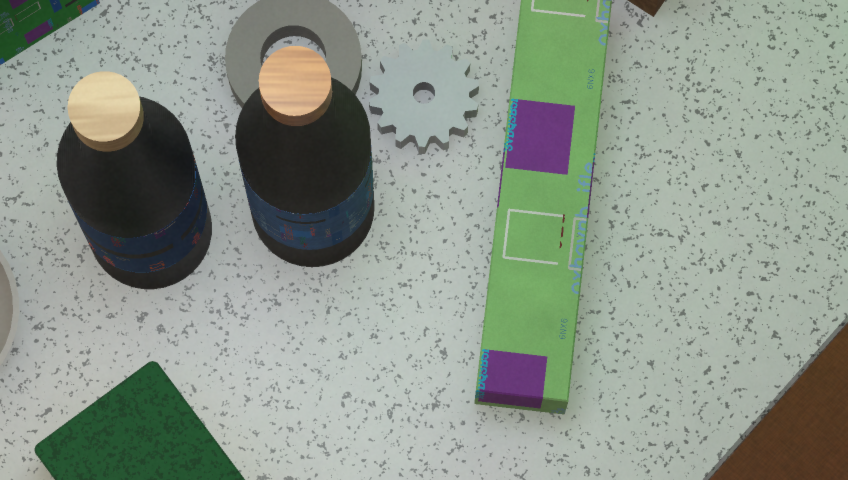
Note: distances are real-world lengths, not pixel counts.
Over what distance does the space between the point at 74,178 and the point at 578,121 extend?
10.28 inches

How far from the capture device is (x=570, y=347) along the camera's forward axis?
4.807 feet

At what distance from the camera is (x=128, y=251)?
1.425m

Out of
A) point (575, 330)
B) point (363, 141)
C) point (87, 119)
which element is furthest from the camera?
point (575, 330)

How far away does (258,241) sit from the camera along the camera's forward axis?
1.515m

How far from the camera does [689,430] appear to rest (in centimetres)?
149.5

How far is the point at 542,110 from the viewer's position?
1.490 metres

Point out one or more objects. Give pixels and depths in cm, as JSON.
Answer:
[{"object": "gear", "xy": [417, 78], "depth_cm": 151.8}, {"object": "bottle", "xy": [306, 160], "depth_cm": 134.9}]

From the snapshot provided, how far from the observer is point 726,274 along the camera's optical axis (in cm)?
151.2

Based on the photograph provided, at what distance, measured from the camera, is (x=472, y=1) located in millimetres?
1541

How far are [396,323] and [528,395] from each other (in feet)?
0.275

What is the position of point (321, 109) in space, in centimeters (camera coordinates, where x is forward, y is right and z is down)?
(129.8, -4.3, -5.4)

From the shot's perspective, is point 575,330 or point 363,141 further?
point 575,330

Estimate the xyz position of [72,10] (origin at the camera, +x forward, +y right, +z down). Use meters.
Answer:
(1.524, -0.171, -0.112)

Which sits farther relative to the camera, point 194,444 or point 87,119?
point 194,444

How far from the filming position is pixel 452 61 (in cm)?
152.0

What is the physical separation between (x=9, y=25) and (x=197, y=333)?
0.172 metres

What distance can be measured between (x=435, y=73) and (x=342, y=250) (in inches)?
3.93
